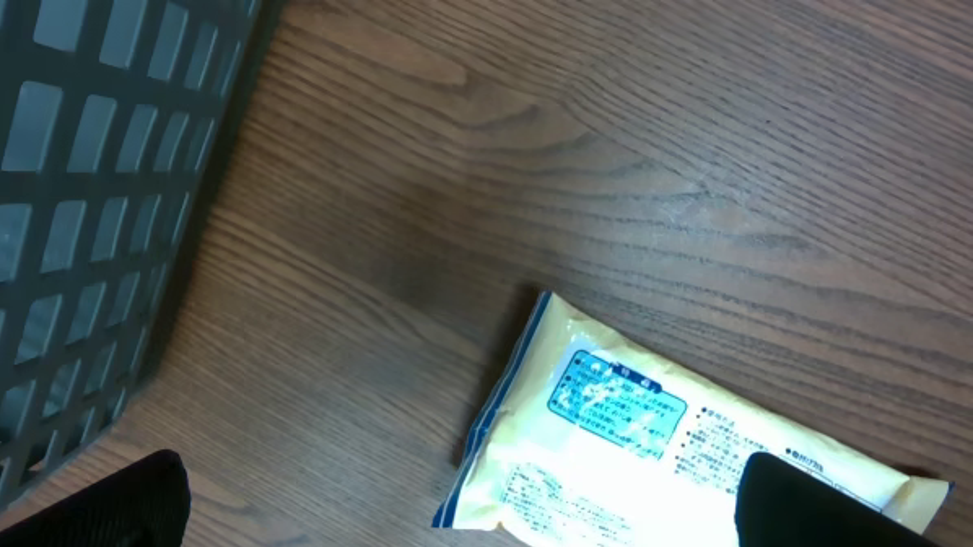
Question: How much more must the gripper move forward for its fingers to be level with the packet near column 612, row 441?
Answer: It's 134 millimeters.

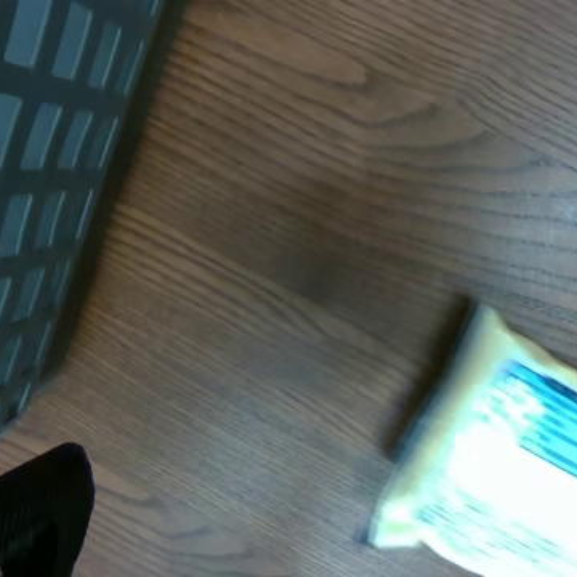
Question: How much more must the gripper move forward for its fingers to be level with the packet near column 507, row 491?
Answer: It's 143 millimeters.

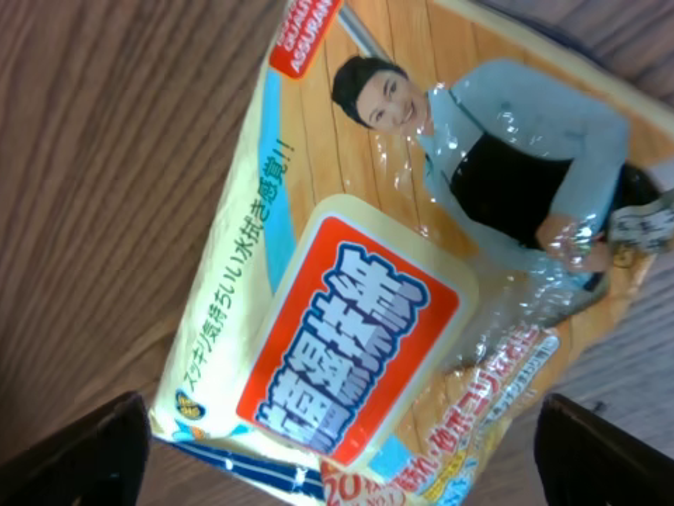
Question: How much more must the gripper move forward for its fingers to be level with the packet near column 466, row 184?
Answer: It's 42 millimeters.

